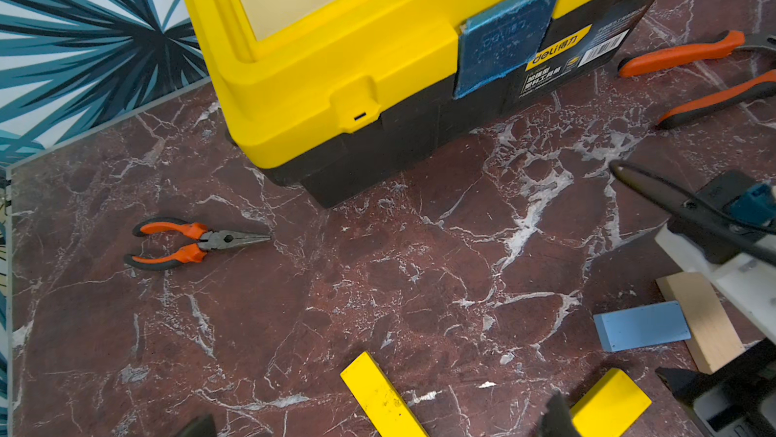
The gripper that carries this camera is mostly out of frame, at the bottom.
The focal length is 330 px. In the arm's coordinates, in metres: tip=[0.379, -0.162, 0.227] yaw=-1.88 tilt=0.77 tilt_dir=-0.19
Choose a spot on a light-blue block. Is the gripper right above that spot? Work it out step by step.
Light-blue block: pixel (646, 326)
Where the gripper would land: (400, 375)
Error right in the picture ≈ 0.201 m
Error up in the picture ≈ 0.037 m
Picture right, in the arm's axes = (cos(yaw), sin(yaw)) = (cos(-1.88), sin(-1.88)) = (-0.304, -0.953)
Picture up, in the arm's axes = (-sin(yaw), cos(yaw)) = (0.953, -0.304)
Move = error right × picture right + error up × picture up = 0.201 × (-0.304, -0.953) + 0.037 × (0.953, -0.304) = (-0.026, -0.203) m
New position = tip + move = (0.379, -0.162) + (-0.026, -0.203) = (0.353, -0.365) m
Length of the move = √((-0.026)² + (-0.203)²) = 0.205 m
Lined up (within 0.02 m)? 0.205 ≥ 0.02, so no
